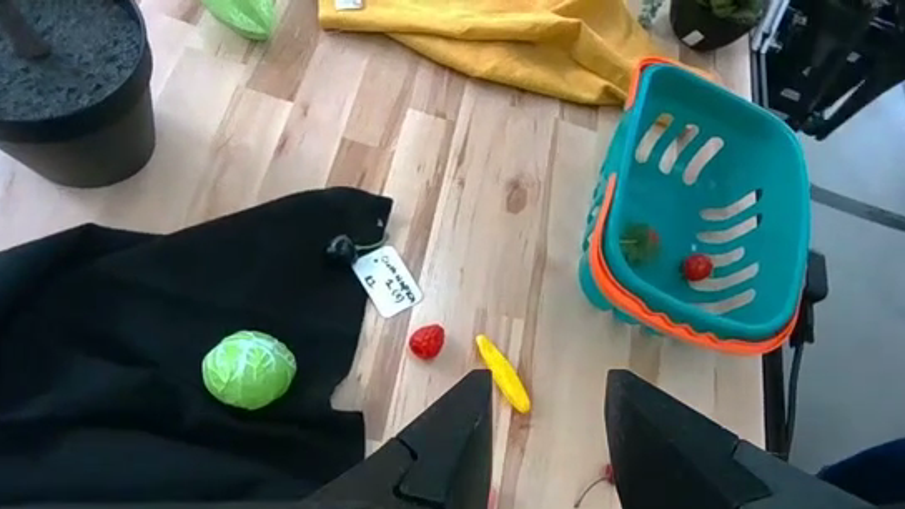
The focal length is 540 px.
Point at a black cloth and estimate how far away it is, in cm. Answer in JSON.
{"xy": [108, 305], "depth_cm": 33.5}
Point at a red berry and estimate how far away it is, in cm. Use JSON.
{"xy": [430, 335], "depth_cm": 38.9}
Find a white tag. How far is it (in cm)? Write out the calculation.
Location: (381, 271)
Opposite edges: (370, 253), (404, 308)
Apparent size = √((404 − 370)² + (308 − 253)²) = 65 px
Actual size ≈ 5.0 cm
Distance = focal length × actual size ÷ apparent size = 540 × 5.0 ÷ 65 = 41.5 cm
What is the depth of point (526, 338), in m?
0.430
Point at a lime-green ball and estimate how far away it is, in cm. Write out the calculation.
Location: (248, 365)
Opposite edges: (220, 399), (277, 341)
Apparent size = √((277 − 220)² + (399 − 341)²) = 81 px
Actual size ≈ 4.7 cm
Distance = focal length × actual size ÷ apparent size = 540 × 4.7 ÷ 81 = 31.3 cm
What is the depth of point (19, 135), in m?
0.287
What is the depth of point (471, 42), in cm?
49.8
